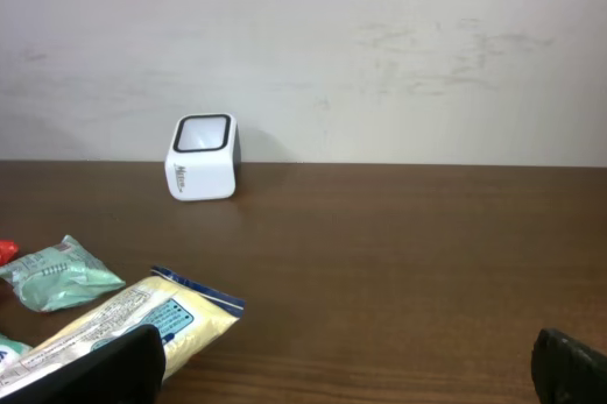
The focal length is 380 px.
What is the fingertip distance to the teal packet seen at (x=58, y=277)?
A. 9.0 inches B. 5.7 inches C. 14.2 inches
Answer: C
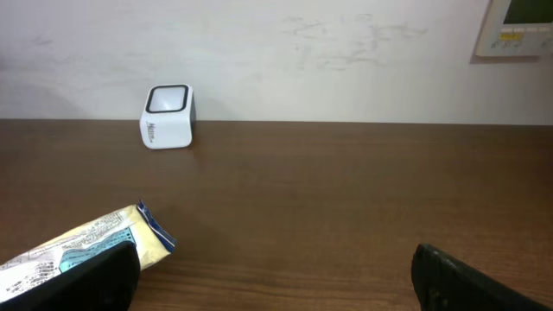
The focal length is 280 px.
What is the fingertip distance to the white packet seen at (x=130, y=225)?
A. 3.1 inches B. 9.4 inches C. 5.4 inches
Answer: B
